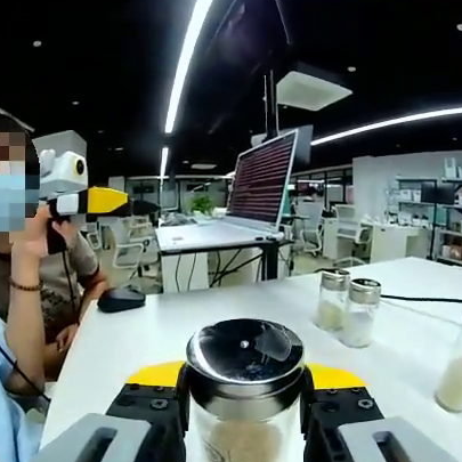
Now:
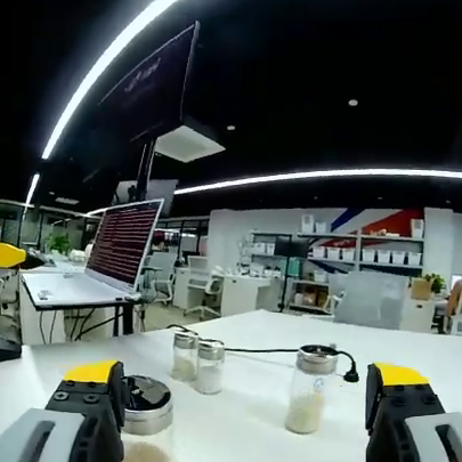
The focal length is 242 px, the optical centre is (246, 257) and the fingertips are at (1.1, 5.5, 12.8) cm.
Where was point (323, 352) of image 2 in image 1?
out of view
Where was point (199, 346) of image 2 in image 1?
[350, 286]
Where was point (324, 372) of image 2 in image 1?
out of view
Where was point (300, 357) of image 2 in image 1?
out of view
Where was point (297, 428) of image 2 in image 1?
[448, 403]
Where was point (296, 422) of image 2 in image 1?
[448, 394]
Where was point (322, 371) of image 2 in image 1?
out of view
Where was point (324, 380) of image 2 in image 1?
out of view
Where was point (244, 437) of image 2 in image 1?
[387, 407]
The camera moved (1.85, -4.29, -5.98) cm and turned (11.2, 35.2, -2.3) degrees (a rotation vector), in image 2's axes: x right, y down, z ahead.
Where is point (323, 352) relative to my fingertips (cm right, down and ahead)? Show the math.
Match in image 1: out of view, so can't triangulate
Depth ≈ 27.7 cm
Right of the camera ≈ 9.8 cm
Down from the camera ≈ 12.0 cm
Offset = (right, down, depth) − fingertips = (9.8, 12.0, 27.7) − (1.1, 5.5, 12.8) = (8.7, 6.5, 14.9) cm
Would the fingertips close on that exact spot? no
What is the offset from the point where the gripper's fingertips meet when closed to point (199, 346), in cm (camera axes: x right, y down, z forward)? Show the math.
Match in image 1: (350, 286)
Lens distortion: too large to triangulate
Depth ≈ 36.6 cm
Right of the camera ≈ -7.6 cm
Down from the camera ≈ 14.3 cm
Offset = (right, down, depth) − fingertips = (-7.6, 14.3, 36.6) − (1.1, 5.5, 12.8) = (-8.7, 8.8, 23.8) cm
Would the fingertips close on that exact spot? no
